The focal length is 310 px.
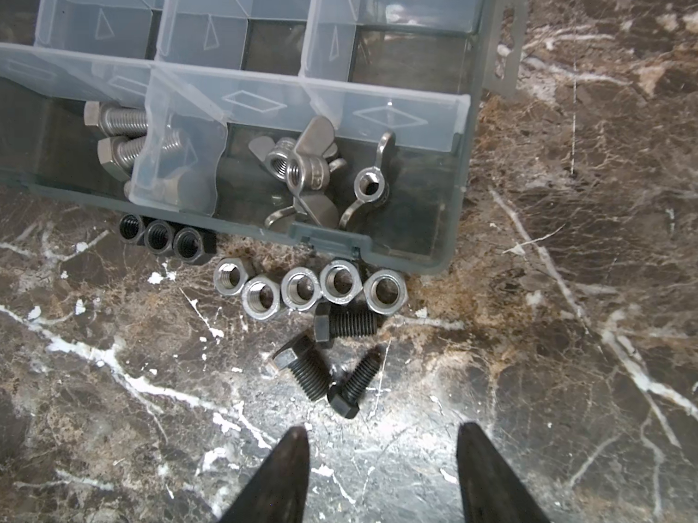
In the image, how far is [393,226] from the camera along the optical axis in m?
0.18

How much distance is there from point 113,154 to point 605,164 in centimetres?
28.2

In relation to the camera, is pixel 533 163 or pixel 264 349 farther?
pixel 264 349

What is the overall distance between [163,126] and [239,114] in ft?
0.14

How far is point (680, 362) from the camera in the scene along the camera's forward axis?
0.14 m

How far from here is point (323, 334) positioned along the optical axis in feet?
0.55

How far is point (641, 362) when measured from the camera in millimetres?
144

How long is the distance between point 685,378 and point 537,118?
0.15 metres

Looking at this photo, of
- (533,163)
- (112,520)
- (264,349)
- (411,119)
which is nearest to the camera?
(411,119)

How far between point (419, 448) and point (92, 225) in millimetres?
259

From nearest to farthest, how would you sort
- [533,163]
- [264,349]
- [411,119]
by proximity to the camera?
[411,119], [533,163], [264,349]

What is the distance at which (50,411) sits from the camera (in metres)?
0.24

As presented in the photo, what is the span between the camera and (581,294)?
0.15m

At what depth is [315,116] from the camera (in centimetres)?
16.4

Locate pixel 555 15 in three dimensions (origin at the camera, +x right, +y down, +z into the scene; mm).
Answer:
(116, -129, 163)

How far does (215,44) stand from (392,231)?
0.466 ft

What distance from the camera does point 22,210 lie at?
258mm

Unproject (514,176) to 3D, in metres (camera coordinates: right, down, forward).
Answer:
(0.093, -0.044, 0.165)

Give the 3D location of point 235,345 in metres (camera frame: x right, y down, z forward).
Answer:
(-0.070, 0.050, 0.207)

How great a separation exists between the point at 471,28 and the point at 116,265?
266 mm

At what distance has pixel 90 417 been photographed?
0.770 ft

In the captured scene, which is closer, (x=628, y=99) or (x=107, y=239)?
(x=628, y=99)
